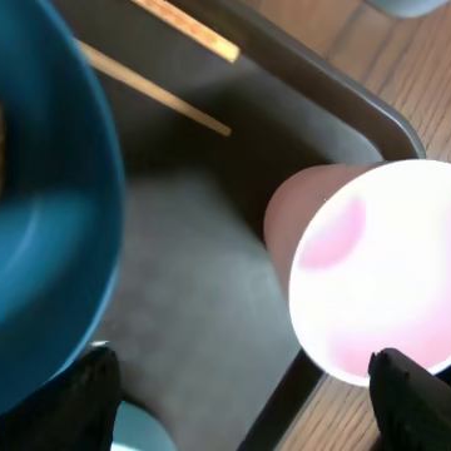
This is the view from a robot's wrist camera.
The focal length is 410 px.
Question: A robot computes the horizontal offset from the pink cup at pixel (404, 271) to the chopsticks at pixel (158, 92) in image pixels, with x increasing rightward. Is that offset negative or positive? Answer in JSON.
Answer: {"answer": "negative"}

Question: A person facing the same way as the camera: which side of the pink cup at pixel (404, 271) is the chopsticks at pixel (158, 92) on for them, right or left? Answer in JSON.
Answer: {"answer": "left"}

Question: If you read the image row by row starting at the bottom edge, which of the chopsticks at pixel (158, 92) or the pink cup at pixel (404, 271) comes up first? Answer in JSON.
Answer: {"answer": "the pink cup"}

